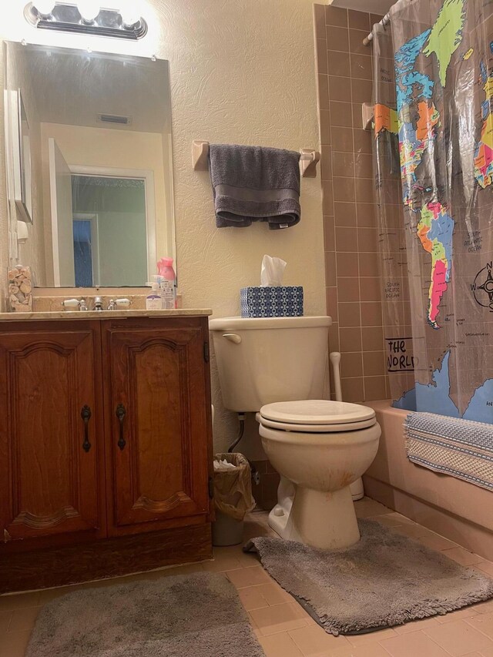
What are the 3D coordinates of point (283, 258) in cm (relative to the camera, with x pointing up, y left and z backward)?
(31, -16, -219)

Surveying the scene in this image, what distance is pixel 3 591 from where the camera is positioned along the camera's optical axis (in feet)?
4.63

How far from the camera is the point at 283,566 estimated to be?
1.47 metres

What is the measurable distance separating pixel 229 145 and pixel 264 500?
1.50m

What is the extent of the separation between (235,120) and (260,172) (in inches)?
11.1

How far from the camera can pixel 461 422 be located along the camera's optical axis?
1605 millimetres

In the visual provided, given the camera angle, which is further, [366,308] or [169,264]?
[366,308]

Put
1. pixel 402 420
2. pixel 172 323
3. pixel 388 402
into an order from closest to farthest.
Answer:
1. pixel 172 323
2. pixel 402 420
3. pixel 388 402

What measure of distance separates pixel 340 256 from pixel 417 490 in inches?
41.1

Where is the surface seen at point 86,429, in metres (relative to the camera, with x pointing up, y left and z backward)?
(-0.29, 0.46, -1.43)

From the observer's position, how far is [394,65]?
203 cm

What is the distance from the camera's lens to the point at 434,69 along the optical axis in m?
1.73

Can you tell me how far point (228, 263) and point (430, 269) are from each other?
81cm

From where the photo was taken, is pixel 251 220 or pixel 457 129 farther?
pixel 251 220

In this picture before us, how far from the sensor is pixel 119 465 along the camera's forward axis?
57.1 inches

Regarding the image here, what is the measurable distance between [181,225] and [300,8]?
117cm

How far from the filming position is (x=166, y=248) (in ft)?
6.61

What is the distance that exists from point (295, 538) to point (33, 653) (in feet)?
2.70

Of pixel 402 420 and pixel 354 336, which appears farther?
pixel 354 336

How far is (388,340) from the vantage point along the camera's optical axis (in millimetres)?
2119

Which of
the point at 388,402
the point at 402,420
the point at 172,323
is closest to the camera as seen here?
the point at 172,323

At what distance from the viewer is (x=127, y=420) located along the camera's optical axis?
1469 mm

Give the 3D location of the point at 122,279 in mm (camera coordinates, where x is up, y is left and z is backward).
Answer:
(191, 490, -1953)
